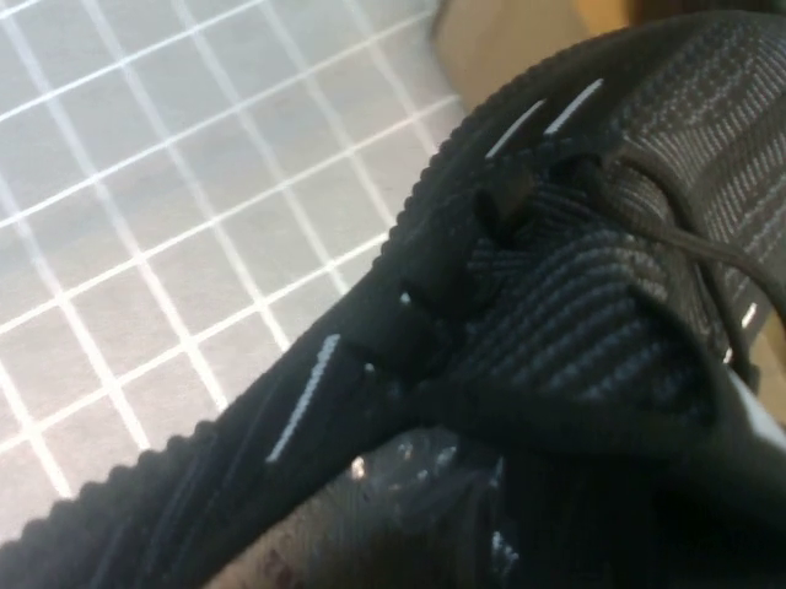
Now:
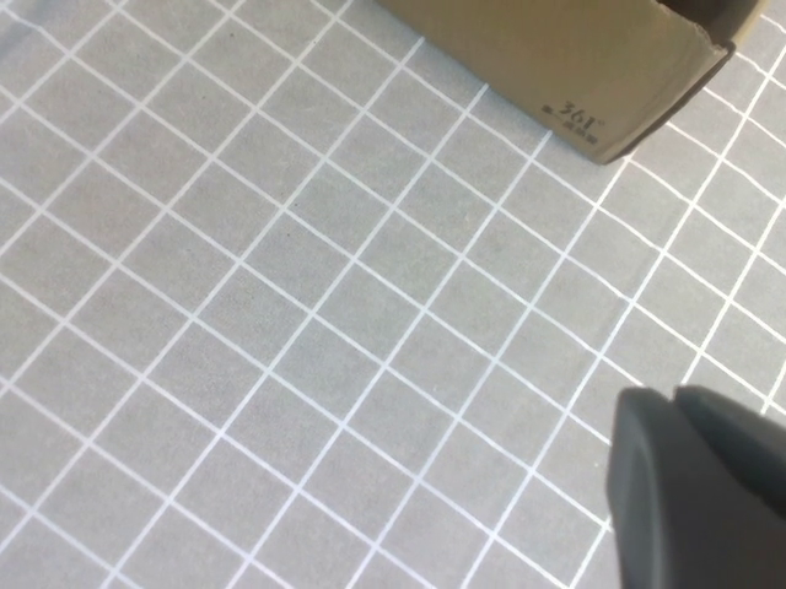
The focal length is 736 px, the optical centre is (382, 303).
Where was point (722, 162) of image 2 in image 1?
out of view
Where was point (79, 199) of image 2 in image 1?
[156, 387]
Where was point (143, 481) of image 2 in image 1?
out of view
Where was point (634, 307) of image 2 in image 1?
out of view
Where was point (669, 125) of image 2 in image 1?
out of view
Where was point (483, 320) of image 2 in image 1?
out of view
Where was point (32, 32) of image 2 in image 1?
[184, 183]
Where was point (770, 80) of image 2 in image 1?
out of view
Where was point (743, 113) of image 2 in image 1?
out of view
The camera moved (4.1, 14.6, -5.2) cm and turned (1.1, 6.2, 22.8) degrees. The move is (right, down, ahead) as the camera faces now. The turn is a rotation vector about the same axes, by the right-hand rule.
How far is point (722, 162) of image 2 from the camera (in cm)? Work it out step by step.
Match in image 1: out of view, so can't triangulate
Depth by eye ≈ 46.5 cm
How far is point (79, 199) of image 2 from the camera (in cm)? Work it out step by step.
Match in image 1: (156, 387)
Lens distortion: small
Corrected for the turn = (156, 387) rotated by (-1.1, -6.2, -22.8) degrees = (123, 505)
Parallax in y = 505 - 199 = 306 px
Pixels from centre = 505 - 303 = 202 px
Depth = (focal length × move down - pixels from centre × move ahead) / parallax = (736 × 14.6 - 202 × (-5.2)) / 306 = (10745.6 - (-1050.4)) / 306 = 11796 / 306 = 38.5 cm
